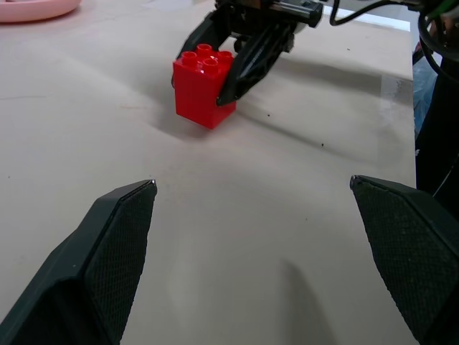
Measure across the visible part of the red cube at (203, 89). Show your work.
Actual size ≈ 5.4 cm
Endpoints: (201, 45), (206, 127)
Size in the image = √((206 - 201)² + (127 - 45)²) = 82 px
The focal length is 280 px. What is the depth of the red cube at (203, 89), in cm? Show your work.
Distance from the camera = focal length × actual size / size in the image = 280 × 5.4 / 82 = 18.4 cm
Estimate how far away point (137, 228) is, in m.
0.08
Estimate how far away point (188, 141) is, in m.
0.20
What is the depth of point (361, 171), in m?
0.19
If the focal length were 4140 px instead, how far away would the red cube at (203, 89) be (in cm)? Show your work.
Distance from the camera = focal length × actual size / size in the image = 4140 × 5.4 / 82 = 272.6 cm
